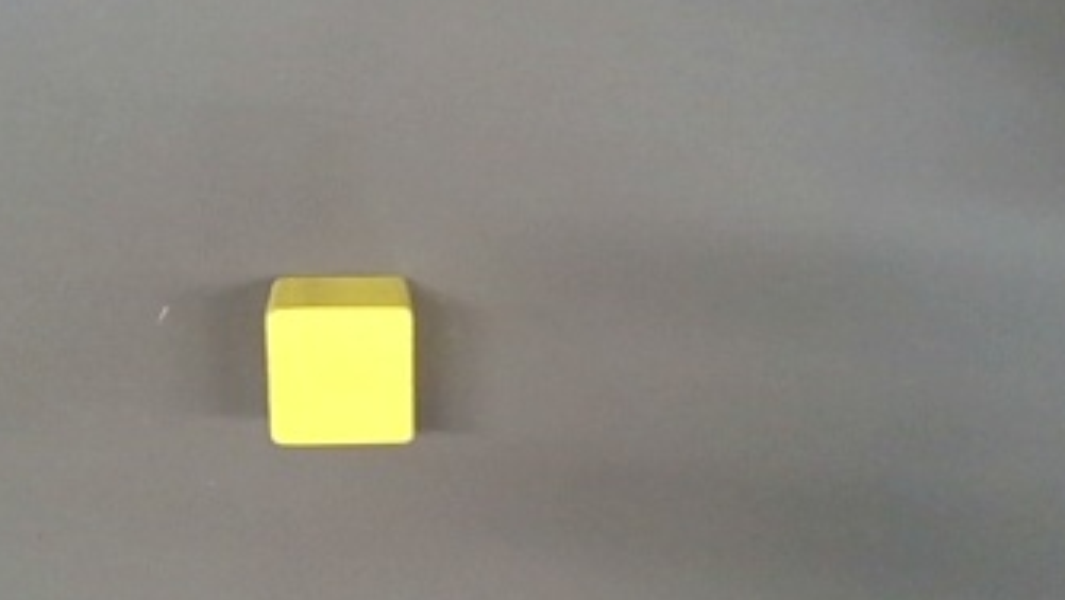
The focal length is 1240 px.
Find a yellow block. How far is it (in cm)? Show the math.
Pixel: (342, 333)
Edge pixels: (269, 362), (412, 362)
Size in the image = 412 - 269 = 143 px
Physical size ≈ 4.9 cm
Depth = focal length · physical size / size in the image = 1240 · 4.9 / 143 = 42.5 cm
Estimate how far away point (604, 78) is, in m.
0.44
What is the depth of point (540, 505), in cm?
49.1
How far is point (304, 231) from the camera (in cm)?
46.0
